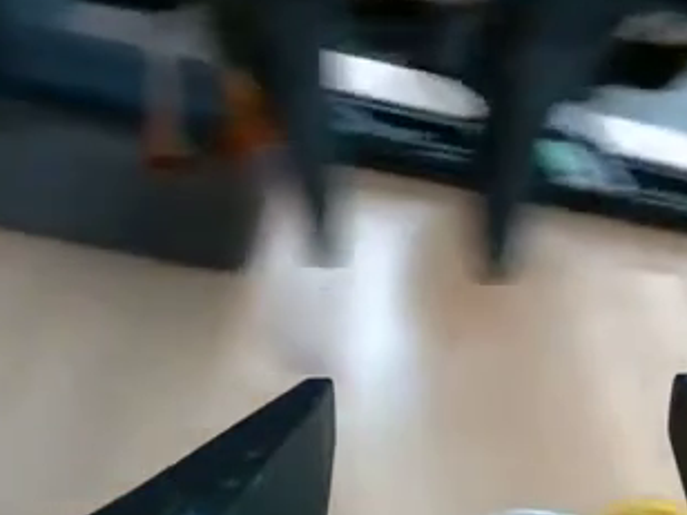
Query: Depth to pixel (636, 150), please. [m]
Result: approximately 0.646 m
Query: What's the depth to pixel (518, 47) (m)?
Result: approximately 0.179 m
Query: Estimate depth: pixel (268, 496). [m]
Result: approximately 0.078 m
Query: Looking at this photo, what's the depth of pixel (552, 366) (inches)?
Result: approximately 15.3 in
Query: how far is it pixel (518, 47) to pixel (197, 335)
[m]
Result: approximately 0.230 m
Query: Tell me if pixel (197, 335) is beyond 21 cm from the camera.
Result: yes
